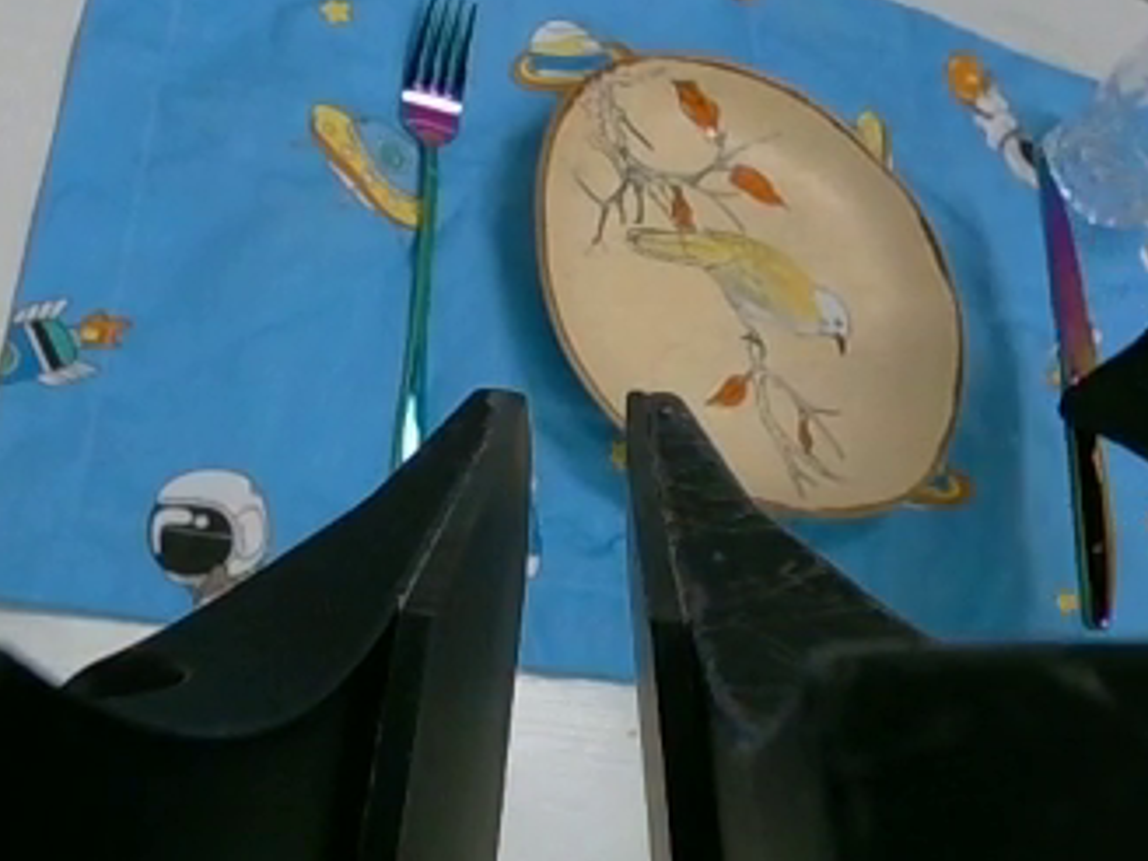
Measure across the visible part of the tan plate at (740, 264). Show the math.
Real span ~ 19.2 cm
Opposite edges: (543, 161), (956, 398)
Span in the image = sqrt((956 - 543)**2 + (398 - 161)**2) = 476 px
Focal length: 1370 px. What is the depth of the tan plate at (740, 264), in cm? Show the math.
Depth = focal length * real span / span in the image = 1370 * 19.2 / 476 = 55.3 cm
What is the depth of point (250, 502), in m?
0.406
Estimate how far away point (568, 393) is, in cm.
47.9
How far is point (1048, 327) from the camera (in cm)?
63.1
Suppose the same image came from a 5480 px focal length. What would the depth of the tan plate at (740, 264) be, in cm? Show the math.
Depth = focal length * real span / span in the image = 5480 * 19.2 / 476 = 221.0 cm
